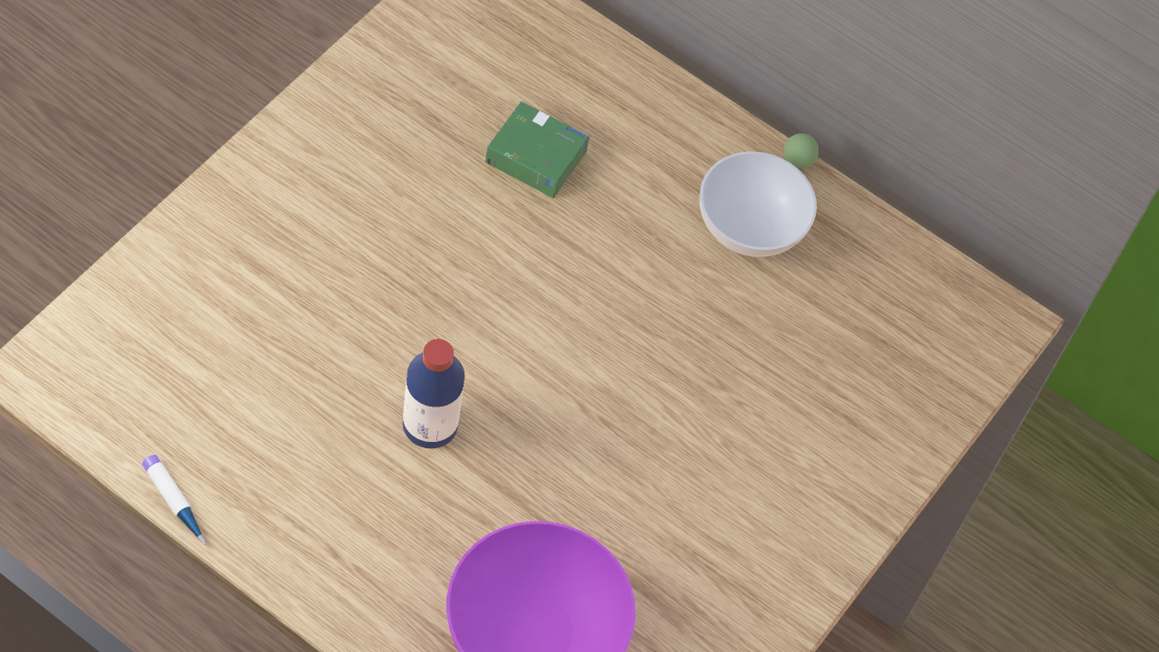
Prompt: The box at pixel (537,149) — depth (m)? Answer in a sentence.
Response: The image puts the box at pixel (537,149) at a depth of 2.51 metres.

Prompt: The marker at pixel (171,493) — depth (m)? Answer in a sentence.
Response: The image puts the marker at pixel (171,493) at a depth of 2.25 metres.

Prompt: The point at (356,301) — depth (m)? Answer in a sentence.
Response: The image puts the point at (356,301) at a depth of 2.42 metres.

Prompt: The ball at pixel (801,150) — depth (m)? Answer in a sentence.
Response: The image puts the ball at pixel (801,150) at a depth of 2.54 metres.

Prompt: The bottle at pixel (433,396) — depth (m)? Answer in a sentence.
Response: The image puts the bottle at pixel (433,396) at a depth of 2.24 metres.

Prompt: The point at (606,576) — depth (m)? Answer in a sentence.
Response: The image puts the point at (606,576) at a depth of 2.24 metres.

